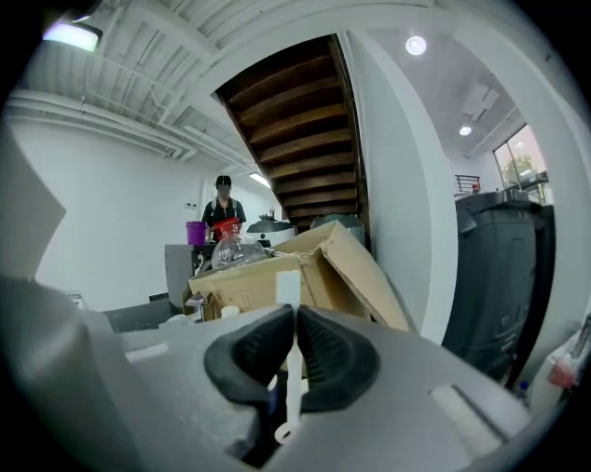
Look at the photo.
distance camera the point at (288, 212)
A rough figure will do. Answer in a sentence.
Relative to the camera, the point at (288, 212) sits at a depth of 2456 mm.
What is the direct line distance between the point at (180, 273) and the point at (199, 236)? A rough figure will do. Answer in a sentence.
As the crow flies, the point at (180, 273) to the point at (199, 236) is 315 mm.
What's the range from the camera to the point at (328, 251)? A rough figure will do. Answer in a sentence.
The point at (328, 251) has a depth from the camera of 170 mm.
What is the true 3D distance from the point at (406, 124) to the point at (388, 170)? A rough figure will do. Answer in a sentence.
A string stretched from the point at (406, 124) to the point at (388, 170) would measure 432 mm.
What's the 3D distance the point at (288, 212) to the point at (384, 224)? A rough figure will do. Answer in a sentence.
The point at (288, 212) and the point at (384, 224) are 1695 mm apart.
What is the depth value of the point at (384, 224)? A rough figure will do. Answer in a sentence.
The point at (384, 224) lies at roughly 1017 mm from the camera.
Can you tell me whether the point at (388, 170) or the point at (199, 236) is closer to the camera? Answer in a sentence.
In the comparison between the point at (388, 170) and the point at (199, 236), the closer to the camera is the point at (388, 170).
